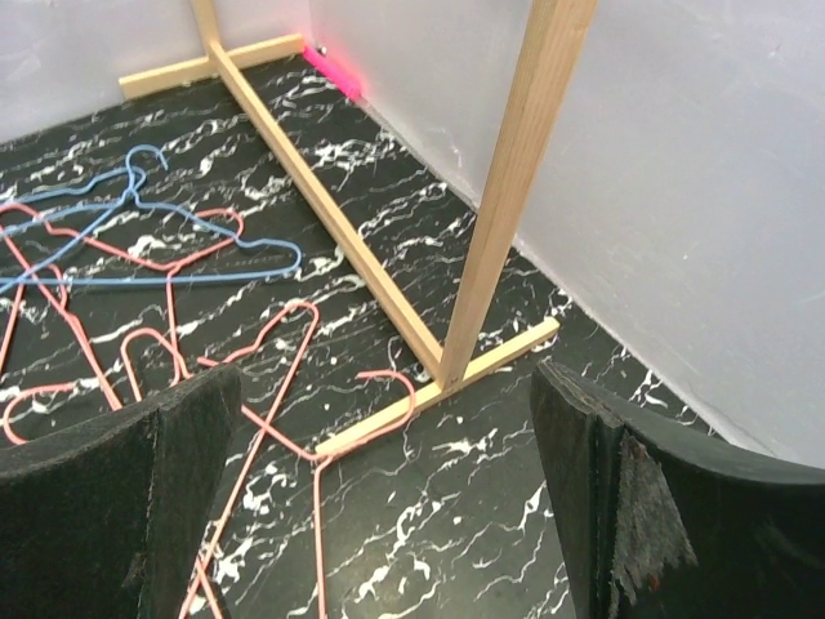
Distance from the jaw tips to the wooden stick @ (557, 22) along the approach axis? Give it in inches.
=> 4.9 inches
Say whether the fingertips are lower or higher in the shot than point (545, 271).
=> lower
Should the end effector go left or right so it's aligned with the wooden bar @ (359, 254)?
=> left
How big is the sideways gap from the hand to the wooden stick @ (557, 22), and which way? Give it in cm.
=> 6.5 centimetres right
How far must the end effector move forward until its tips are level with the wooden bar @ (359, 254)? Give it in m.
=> 0.304 metres
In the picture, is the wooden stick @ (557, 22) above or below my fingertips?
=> above
